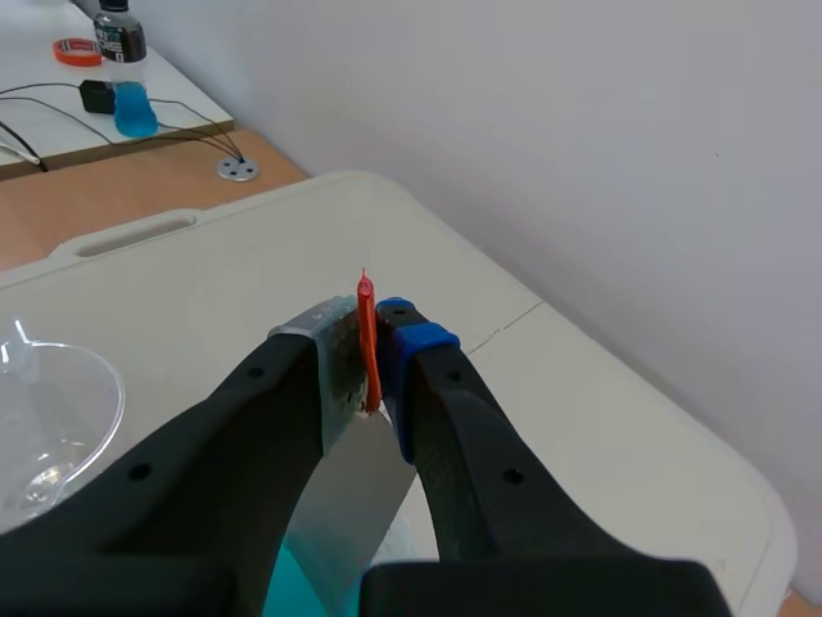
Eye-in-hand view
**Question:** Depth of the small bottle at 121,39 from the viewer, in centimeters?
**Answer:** 76.6 centimeters

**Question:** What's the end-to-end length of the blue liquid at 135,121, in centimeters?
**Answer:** 8.9 centimeters

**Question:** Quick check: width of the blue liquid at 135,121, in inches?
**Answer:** 2.4 inches

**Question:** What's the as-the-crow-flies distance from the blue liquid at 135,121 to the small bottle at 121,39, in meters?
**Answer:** 0.145 meters

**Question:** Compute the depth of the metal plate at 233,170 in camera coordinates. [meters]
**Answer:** 0.892 meters

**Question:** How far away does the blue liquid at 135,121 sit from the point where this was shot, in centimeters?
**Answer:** 87.5 centimeters

